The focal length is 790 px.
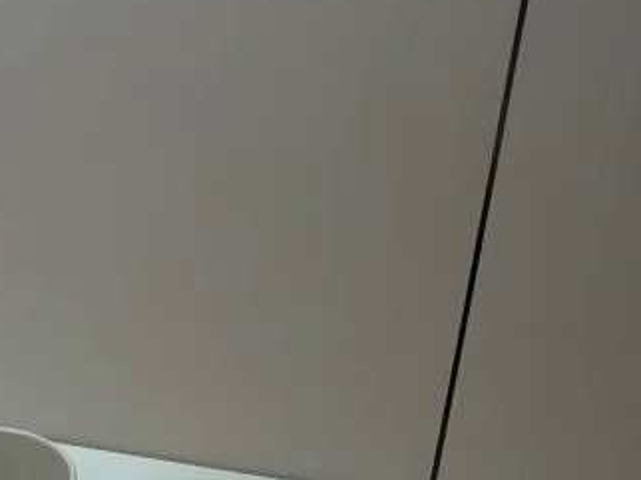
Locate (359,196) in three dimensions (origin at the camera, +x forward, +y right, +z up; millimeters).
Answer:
(482, 24, 26)

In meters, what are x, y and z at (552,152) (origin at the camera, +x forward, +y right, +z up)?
(0.464, 0.136, 0.051)

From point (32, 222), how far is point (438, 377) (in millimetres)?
281

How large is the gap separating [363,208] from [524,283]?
0.110 m

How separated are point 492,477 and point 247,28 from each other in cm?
32.8

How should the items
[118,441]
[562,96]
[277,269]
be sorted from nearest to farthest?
[562,96] < [277,269] < [118,441]

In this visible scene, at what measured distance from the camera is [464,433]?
0.512m

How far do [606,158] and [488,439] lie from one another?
0.194 m

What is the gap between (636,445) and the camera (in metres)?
0.501

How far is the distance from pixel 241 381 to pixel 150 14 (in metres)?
0.237

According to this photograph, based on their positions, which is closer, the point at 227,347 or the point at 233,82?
the point at 233,82

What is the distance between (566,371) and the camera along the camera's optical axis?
0.494 meters

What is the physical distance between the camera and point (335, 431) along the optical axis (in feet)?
1.712

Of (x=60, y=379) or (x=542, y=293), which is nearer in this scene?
(x=542, y=293)

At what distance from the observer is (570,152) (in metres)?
0.463

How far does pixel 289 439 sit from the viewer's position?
0.526m

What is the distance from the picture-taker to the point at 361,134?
1.553 ft

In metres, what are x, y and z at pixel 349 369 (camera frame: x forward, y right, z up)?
(0.510, 0.019, -0.085)

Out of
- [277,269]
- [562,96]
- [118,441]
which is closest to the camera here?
[562,96]

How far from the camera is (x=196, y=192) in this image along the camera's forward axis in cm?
49.2

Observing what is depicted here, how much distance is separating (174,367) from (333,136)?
0.187 m

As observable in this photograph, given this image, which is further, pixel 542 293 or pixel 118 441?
pixel 118 441

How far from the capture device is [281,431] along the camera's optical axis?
52.6 centimetres
